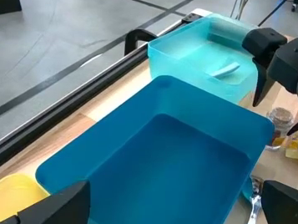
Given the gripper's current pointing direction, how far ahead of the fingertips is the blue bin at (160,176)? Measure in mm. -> 235
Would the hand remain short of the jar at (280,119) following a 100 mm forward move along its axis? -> Yes.
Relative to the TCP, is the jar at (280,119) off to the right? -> Yes.
